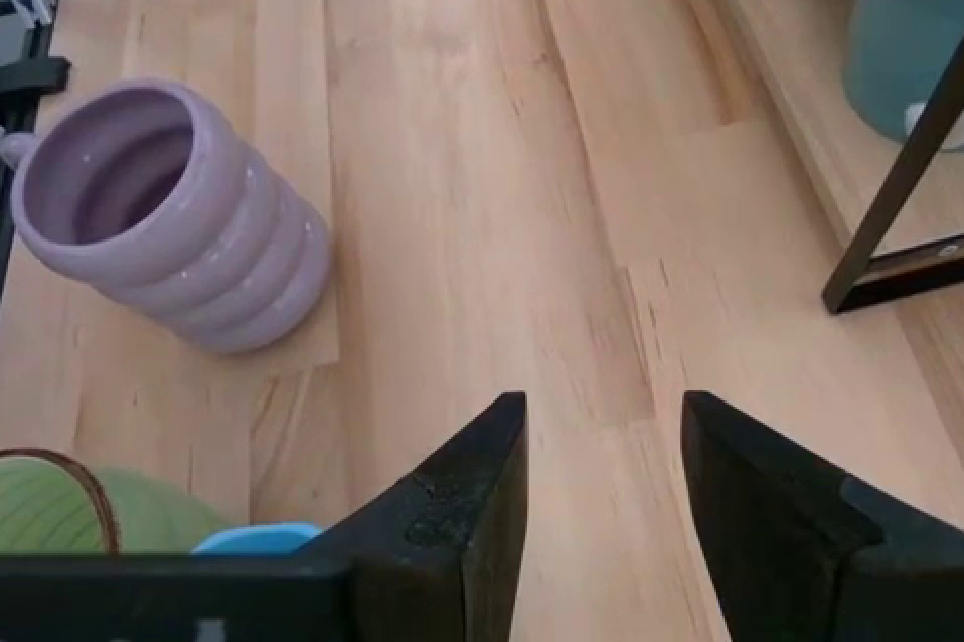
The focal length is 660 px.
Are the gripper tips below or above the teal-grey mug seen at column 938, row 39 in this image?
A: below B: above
A: below
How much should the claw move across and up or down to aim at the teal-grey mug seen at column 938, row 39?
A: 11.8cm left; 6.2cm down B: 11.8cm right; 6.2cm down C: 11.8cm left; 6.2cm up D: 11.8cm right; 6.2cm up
D: 11.8cm right; 6.2cm up
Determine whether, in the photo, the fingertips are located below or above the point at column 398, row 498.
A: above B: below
A: above
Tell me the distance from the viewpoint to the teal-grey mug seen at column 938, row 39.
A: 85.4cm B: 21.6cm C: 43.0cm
B: 21.6cm
